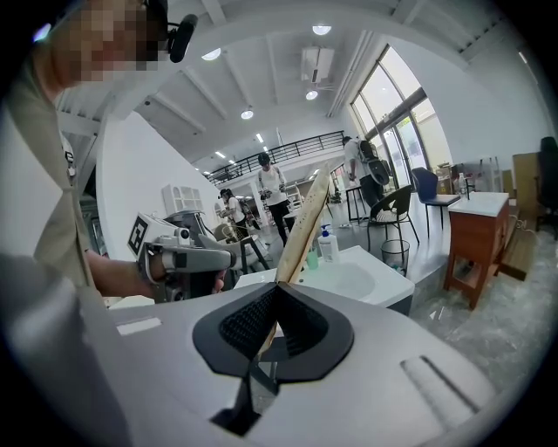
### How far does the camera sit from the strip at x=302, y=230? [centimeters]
12.6cm

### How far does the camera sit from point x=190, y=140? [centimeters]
535.3cm

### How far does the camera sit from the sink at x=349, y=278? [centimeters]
48.0cm

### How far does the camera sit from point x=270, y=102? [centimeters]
484.9cm

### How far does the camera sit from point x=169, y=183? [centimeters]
226.9cm

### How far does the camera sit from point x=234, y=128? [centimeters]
547.0cm

